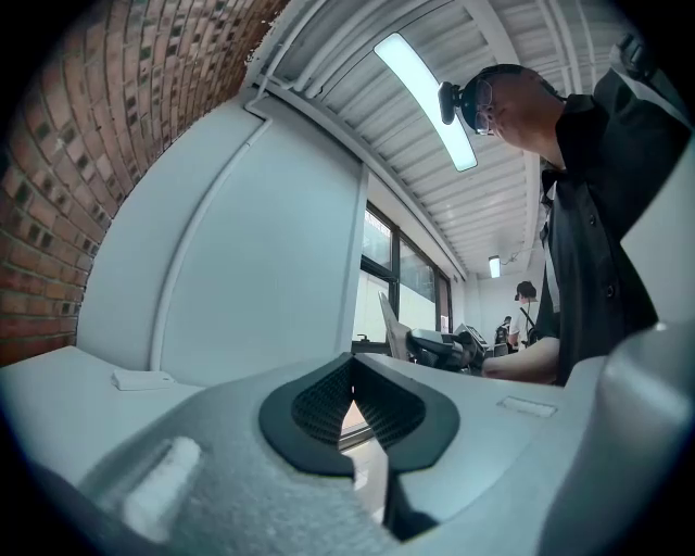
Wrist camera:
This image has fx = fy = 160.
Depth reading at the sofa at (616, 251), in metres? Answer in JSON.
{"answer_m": null}
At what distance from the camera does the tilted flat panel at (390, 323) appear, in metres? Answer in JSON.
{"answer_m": 0.270}
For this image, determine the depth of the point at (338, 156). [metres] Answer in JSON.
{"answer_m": 1.306}
